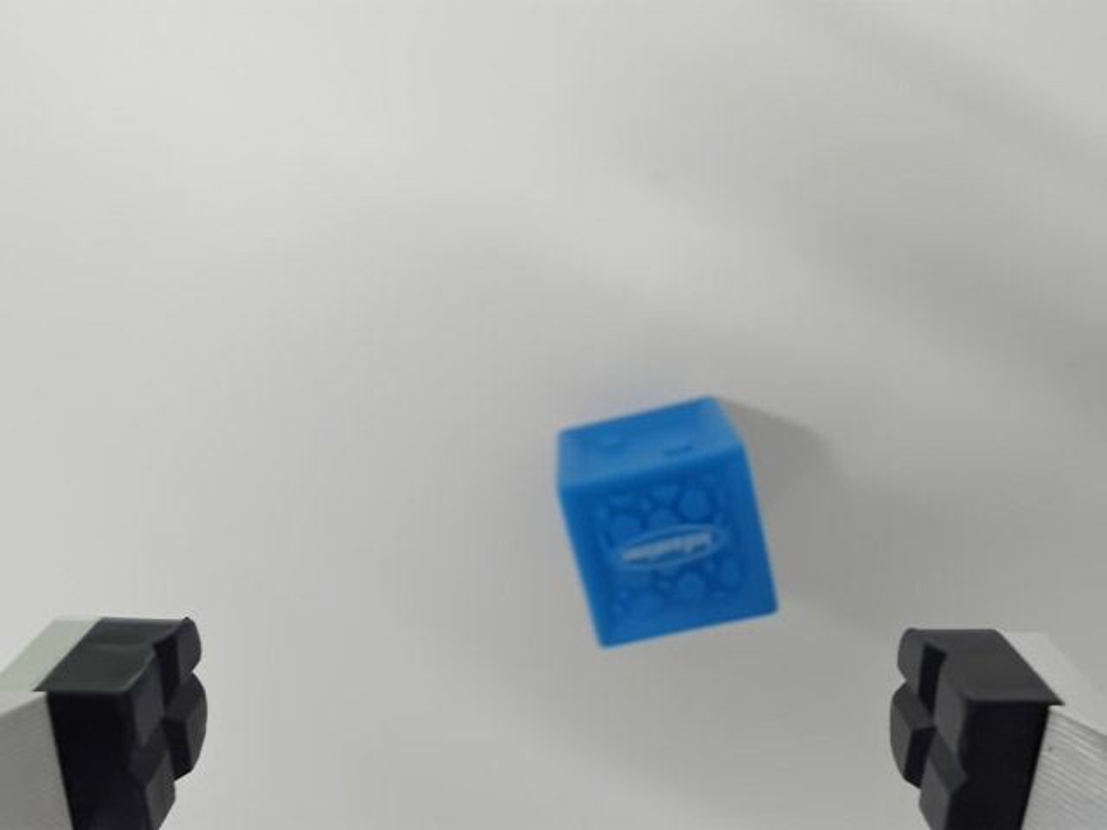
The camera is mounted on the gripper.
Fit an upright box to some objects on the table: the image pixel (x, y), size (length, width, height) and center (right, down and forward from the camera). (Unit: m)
blue cube: [665, 529]; [0.053, 0.052, 0.052]; [0.033, 0.029, 0.271] m

